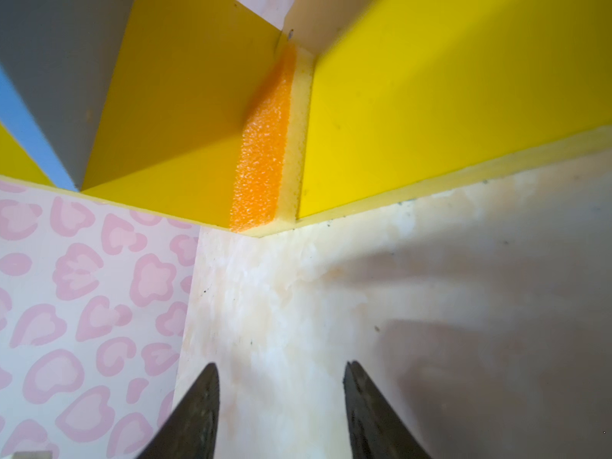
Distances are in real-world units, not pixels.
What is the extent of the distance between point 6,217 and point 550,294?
1.967 feet

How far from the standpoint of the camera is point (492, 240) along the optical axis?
3.43 inches

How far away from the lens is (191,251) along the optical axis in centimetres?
50.9

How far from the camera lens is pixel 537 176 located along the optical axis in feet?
0.268

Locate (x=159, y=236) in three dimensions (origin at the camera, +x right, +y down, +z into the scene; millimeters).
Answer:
(-290, 14, 478)

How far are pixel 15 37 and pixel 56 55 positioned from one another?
2.9cm

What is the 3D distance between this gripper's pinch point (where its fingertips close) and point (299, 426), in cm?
6.8

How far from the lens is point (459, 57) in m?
0.095

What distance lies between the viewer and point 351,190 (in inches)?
4.94

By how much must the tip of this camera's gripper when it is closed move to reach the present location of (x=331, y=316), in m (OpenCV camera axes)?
(0.023, -0.008, 0.043)

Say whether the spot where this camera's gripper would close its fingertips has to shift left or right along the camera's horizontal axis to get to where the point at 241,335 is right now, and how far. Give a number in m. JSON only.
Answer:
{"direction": "left", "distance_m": 0.046}

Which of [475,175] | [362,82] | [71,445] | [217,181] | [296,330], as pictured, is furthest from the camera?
[71,445]

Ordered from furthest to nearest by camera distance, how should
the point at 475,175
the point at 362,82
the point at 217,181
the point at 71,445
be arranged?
the point at 71,445 → the point at 217,181 → the point at 362,82 → the point at 475,175

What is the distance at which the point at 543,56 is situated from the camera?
0.249ft

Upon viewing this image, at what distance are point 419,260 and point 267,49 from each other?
242 mm

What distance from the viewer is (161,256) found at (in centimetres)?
47.4

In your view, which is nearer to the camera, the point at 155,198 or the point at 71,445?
the point at 155,198

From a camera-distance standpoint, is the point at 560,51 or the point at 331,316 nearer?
the point at 560,51

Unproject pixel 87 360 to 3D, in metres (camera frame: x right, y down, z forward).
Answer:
(-0.356, 0.199, 0.381)

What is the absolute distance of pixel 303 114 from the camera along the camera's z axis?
0.558ft

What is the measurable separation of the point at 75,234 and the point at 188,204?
14.66 inches

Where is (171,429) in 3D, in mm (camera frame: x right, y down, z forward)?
(-34, 47, 61)

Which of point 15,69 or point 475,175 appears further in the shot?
point 475,175

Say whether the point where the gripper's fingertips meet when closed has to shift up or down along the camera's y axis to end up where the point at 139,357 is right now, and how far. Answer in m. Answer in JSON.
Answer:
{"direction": "down", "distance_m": 0.160}

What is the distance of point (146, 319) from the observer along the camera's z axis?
0.441 metres

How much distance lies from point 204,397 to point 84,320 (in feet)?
1.546

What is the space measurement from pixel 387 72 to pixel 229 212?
143mm
